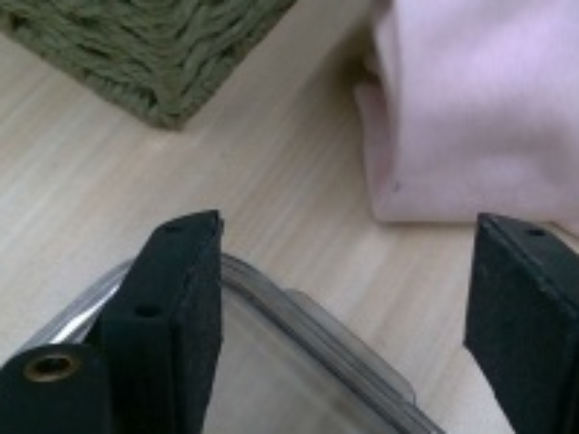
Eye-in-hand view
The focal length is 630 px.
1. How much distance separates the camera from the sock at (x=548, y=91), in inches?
approx. 5.7 inches
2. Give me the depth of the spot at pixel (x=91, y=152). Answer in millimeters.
approx. 184 millimeters
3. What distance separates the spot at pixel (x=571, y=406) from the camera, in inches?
approx. 3.1 inches
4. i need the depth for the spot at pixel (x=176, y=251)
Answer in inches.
approx. 3.6 inches
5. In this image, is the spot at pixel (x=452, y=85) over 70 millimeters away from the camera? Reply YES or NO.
YES
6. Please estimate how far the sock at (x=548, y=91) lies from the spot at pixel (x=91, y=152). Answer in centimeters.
approx. 12.3 centimeters
